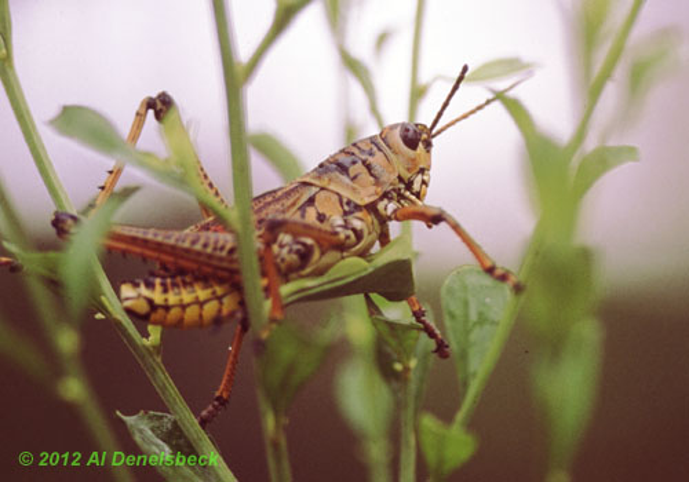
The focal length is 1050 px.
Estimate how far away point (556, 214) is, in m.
0.14
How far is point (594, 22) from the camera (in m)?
0.16
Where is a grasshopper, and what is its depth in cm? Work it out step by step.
Pixel: (288, 232)
Edge pixels: (123, 285), (491, 99)
Apparent size = √((491 - 123)² + (285 - 99)²) = 412 px
Real size ≈ 7.6 cm
Depth = focal length · real size / apparent size = 1050 · 7.6 / 412 = 19.4 cm
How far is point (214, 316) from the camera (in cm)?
17.9
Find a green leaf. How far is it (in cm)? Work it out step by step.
Pixel: (569, 387)
Edge pixels: (554, 466), (584, 318)
Apparent size = √((584 - 554)² + (466 - 318)²) = 151 px
Real size ≈ 2.1 cm
Depth = focal length · real size / apparent size = 1050 · 2.1 / 151 = 14.6 cm
